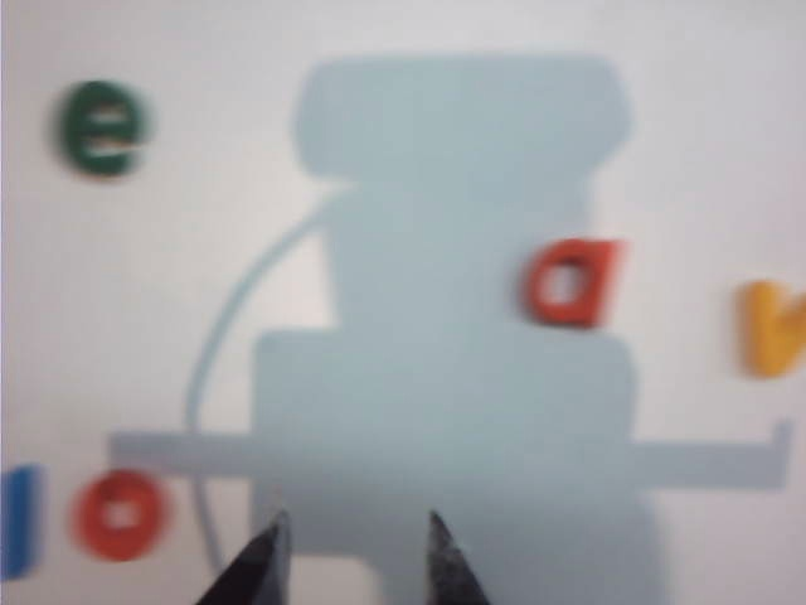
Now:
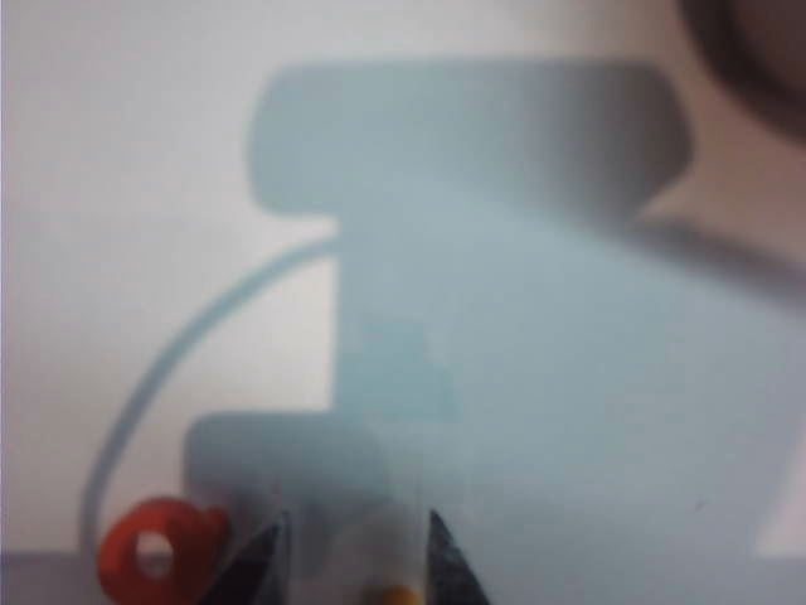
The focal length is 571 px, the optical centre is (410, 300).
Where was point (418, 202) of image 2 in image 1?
out of view
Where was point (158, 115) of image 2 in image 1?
out of view
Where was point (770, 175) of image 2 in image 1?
out of view
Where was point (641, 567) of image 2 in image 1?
out of view
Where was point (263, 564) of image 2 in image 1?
on the gripper
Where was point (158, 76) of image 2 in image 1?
out of view
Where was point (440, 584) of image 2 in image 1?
on the gripper
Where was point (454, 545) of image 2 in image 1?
on the gripper
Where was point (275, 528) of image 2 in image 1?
on the gripper
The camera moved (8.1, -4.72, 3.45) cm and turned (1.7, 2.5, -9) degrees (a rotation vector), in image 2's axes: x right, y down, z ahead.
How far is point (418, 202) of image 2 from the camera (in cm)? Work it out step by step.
Same point in image 1: out of view, so can't triangulate
Depth by eye: about 11.0 cm
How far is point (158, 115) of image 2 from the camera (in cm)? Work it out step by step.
Same point in image 1: out of view, so can't triangulate
Depth by eye: about 11.0 cm
